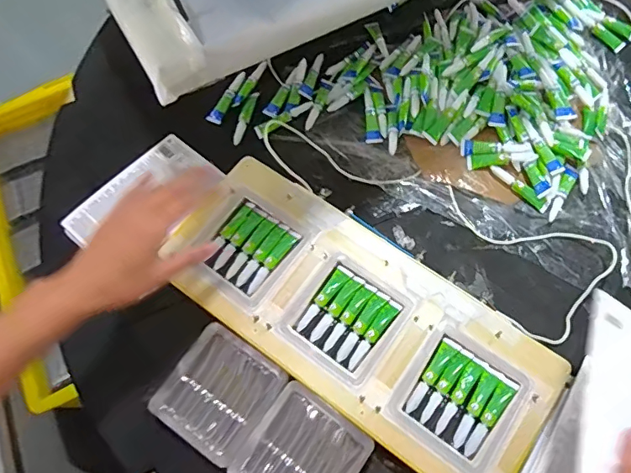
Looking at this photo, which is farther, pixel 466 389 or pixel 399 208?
pixel 399 208

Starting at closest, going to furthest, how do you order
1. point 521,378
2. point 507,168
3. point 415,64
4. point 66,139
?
point 521,378 < point 507,168 < point 415,64 < point 66,139

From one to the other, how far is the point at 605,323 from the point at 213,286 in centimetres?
38.2

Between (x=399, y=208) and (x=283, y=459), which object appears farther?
(x=399, y=208)

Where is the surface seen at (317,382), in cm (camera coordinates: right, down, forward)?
(0.4, 14.4, 49.2)

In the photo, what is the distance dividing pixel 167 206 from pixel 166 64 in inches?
5.85

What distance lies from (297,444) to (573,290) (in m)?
0.336

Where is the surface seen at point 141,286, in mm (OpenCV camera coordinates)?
(-152, 43, 457)

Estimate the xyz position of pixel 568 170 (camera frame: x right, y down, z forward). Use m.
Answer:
(0.308, -0.079, 0.555)

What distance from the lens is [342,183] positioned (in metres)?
0.605

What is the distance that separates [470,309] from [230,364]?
0.836ft

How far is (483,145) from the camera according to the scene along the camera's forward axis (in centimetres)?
57.3

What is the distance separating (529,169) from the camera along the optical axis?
1.822 feet

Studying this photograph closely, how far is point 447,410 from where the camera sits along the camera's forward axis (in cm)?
46.5

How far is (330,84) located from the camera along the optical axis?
650mm

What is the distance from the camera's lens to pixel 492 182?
57.0 centimetres

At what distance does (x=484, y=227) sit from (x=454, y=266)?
0.063 m

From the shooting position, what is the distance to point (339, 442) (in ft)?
1.560

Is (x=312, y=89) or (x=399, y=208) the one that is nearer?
(x=399, y=208)

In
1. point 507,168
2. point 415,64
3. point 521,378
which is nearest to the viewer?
point 521,378

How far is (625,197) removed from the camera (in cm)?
54.6

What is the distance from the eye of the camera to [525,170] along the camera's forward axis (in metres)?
0.557

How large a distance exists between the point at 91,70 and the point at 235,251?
361mm
